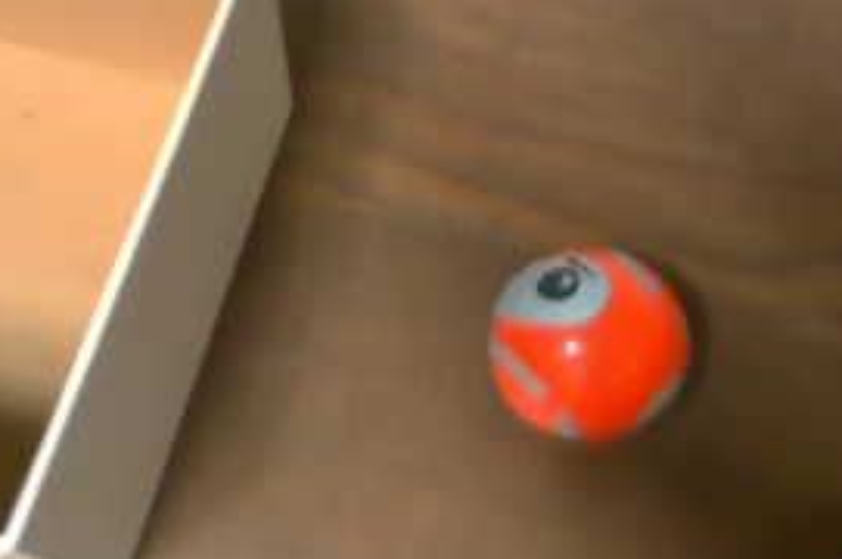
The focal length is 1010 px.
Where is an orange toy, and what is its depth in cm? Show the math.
Position in the image: (591, 333)
Edges: (492, 344), (688, 344)
Size in the image = 688 − 492 = 196 px
Actual size ≈ 5.6 cm
Depth = focal length × actual size / size in the image = 1010 × 5.6 / 196 = 28.9 cm
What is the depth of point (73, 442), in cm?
24.4
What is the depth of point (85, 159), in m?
0.37
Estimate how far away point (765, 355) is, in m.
0.34
